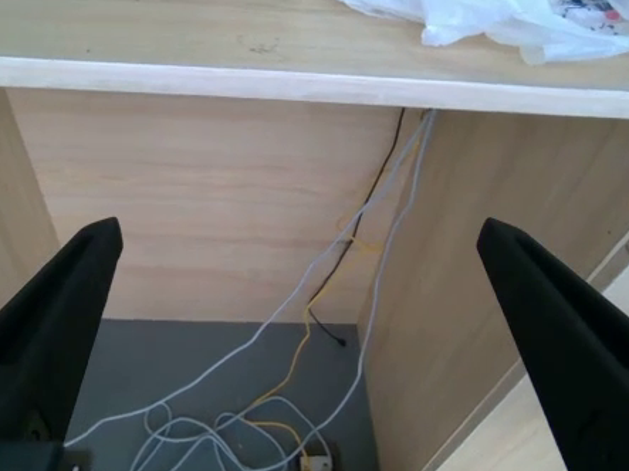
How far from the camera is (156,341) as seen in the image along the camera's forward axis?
1.203 m

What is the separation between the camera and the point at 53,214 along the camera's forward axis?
970 mm

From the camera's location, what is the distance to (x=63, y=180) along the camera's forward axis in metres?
0.912

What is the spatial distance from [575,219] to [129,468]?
98.4 cm

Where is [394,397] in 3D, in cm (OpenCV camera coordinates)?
(16.7, 34.4, 100.8)

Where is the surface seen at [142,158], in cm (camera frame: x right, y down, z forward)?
(-33.1, -14.9, 89.4)

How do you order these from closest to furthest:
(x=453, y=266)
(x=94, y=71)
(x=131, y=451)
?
(x=94, y=71), (x=453, y=266), (x=131, y=451)

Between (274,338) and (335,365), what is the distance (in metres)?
0.173

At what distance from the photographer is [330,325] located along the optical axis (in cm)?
129.9

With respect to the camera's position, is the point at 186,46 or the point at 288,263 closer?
the point at 186,46

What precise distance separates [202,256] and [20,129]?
45.3 centimetres

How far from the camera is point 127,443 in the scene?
40.58 inches

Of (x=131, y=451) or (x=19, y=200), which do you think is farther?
(x=131, y=451)

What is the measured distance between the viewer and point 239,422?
43.09 inches

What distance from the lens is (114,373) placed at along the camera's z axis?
112.9 centimetres

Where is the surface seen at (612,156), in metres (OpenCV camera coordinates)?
(0.278, -0.073, 0.475)

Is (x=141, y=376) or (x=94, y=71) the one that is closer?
(x=94, y=71)

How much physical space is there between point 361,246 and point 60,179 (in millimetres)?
656

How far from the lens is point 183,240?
1050mm

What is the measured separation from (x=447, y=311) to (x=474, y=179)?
0.216 m

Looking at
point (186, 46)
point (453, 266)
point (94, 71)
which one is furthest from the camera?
point (453, 266)

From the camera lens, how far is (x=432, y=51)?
0.325 m

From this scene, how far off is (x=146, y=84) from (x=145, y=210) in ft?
2.494
